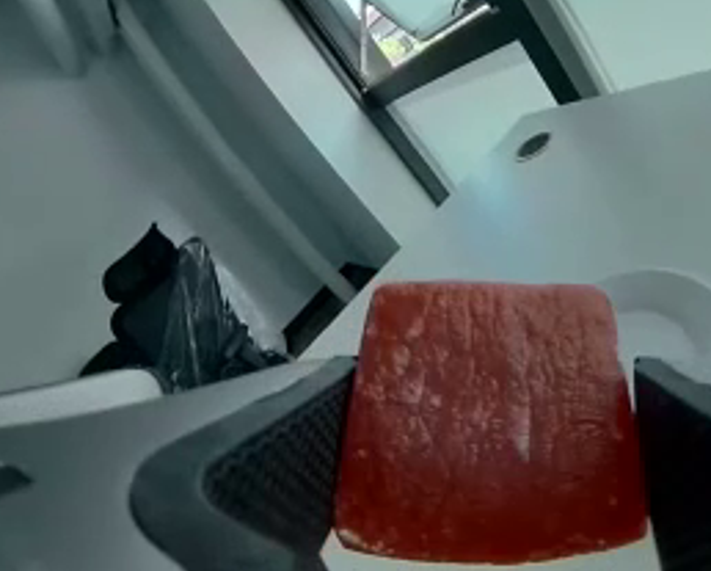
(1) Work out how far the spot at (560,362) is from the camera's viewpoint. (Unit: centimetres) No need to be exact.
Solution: Estimated at 10 centimetres.
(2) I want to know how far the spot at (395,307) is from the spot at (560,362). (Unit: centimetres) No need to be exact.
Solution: Around 4 centimetres.
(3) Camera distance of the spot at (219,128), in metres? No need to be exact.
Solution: Close to 2.00 metres.
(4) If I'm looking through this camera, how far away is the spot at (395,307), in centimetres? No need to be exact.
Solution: Its depth is about 11 centimetres.
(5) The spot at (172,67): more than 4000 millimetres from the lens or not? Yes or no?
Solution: No.
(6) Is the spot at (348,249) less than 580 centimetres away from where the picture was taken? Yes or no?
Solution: Yes.
